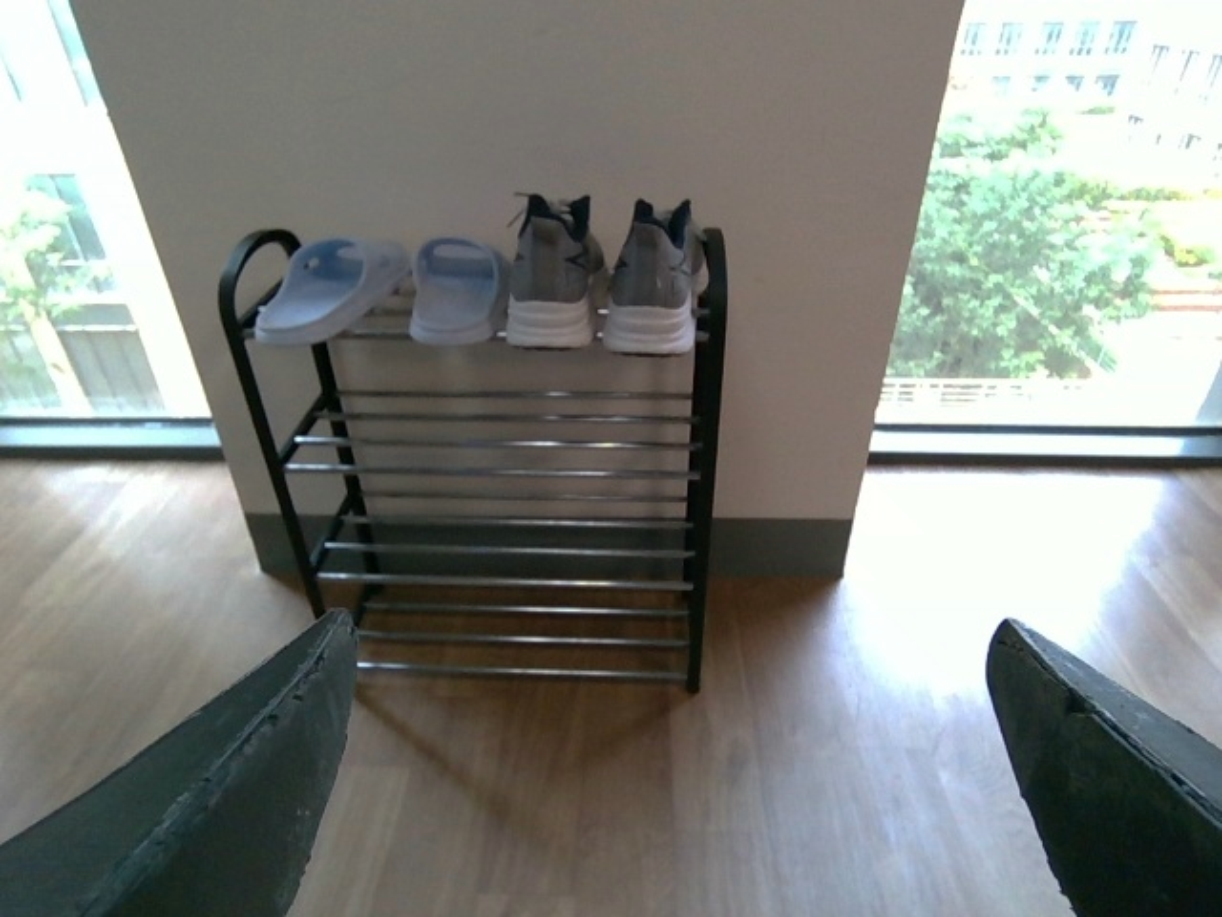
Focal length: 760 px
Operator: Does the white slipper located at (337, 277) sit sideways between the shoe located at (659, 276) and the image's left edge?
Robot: Yes
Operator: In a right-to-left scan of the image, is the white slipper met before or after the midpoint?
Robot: After
